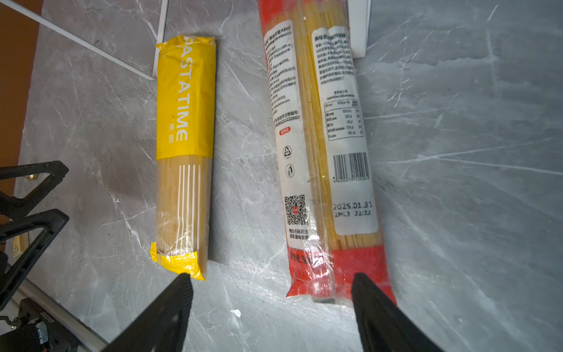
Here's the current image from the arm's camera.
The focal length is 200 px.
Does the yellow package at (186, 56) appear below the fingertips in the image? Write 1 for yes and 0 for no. 0
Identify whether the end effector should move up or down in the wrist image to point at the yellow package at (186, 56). up
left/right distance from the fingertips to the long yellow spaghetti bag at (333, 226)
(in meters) 0.044 to the right
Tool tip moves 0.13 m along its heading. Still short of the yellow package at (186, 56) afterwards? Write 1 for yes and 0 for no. 1
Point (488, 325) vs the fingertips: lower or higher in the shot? lower
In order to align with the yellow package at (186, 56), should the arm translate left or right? left
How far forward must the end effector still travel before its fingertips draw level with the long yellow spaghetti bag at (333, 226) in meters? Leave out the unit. 0.057
